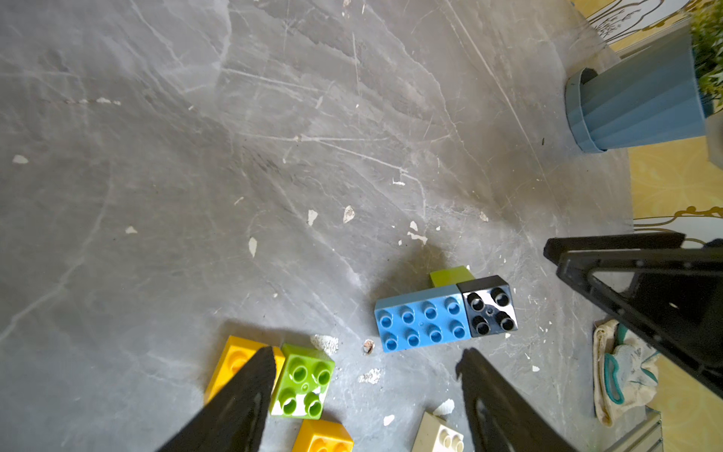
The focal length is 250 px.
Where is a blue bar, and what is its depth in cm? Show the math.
Pixel: (420, 322)
Endpoints: (378, 328), (465, 310)
Apparent span = √((465 − 378)² + (328 − 310)²) = 89 px
Physical span ≈ 6.1 cm
Distance = focal length × physical span / apparent span = 250 × 6.1 / 89 = 17.1 cm
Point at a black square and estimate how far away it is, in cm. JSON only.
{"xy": [488, 311], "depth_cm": 17.7}
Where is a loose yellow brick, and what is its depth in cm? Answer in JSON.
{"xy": [235, 360], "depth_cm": 13.5}
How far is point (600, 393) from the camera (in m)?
0.38
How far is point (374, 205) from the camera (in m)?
0.21
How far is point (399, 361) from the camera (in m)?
0.21
